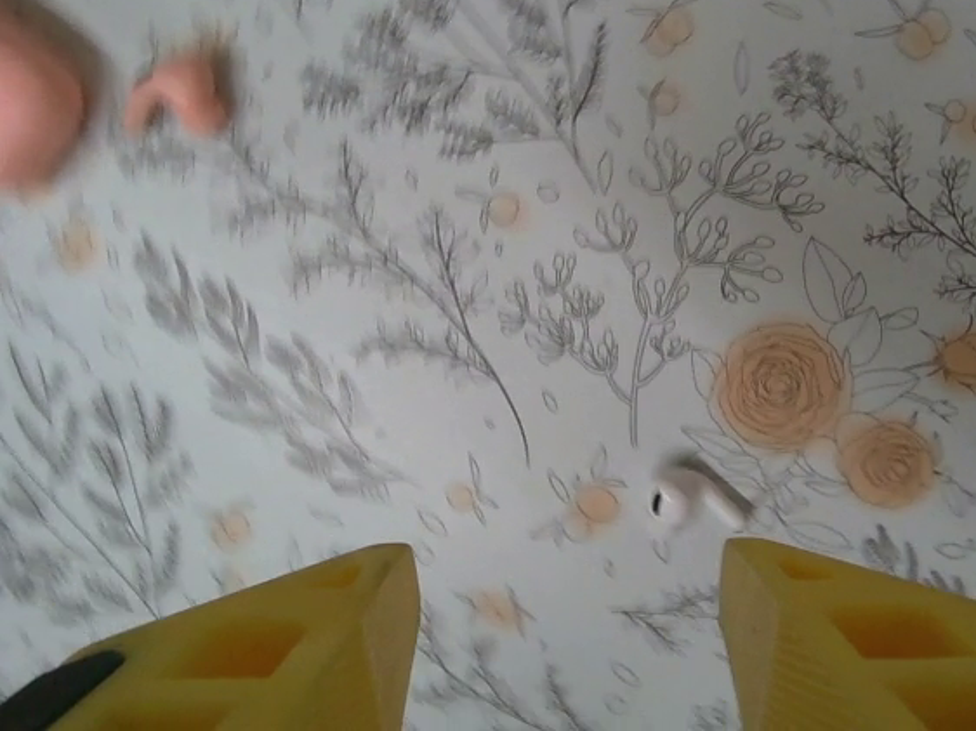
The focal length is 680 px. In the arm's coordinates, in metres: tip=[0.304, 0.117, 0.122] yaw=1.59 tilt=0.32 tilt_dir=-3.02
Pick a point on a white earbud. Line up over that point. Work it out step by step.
White earbud: at (685, 492)
Spot straight below the gripper: (576, 389)
Gap right in the image ~ 0.032 m
Gap up in the image ~ -0.032 m
Image right, in the arm's axes = (cos(yaw), sin(yaw)) = (cos(1.59), sin(1.59)) = (-0.019, 1.000)
Image up, in the arm's axes = (-sin(yaw), cos(yaw)) = (-1.000, -0.019)
Move = gap right * image right + gap up * image up = 0.032 * (-0.019, 1.000) + (-0.032) * (-1.000, -0.019) = (0.031, 0.033) m
Goal = tip + move = (0.304, 0.117) + (0.031, 0.033) = (0.335, 0.150) m
Length of the move = sqrt(0.031**2 + 0.033**2) = 0.045 m
Lined up to begin with (within 0.02 m)? 0.045 >= 0.02, so no
